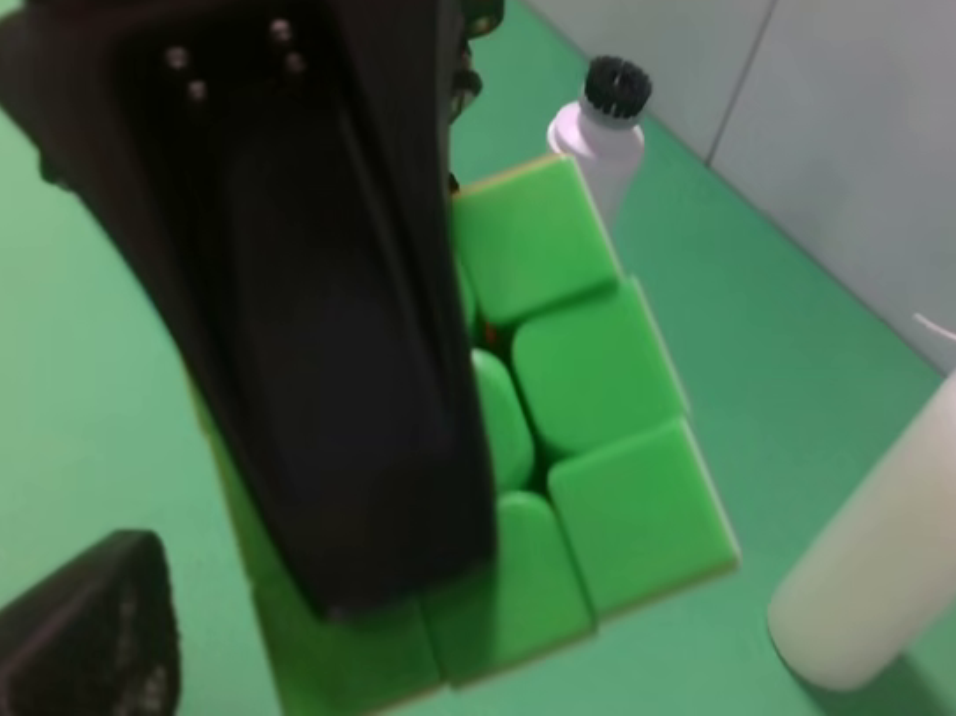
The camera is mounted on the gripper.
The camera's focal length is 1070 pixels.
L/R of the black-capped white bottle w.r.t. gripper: right
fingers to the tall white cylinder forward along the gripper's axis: 18.1 cm
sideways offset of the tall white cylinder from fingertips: 12.1 cm right
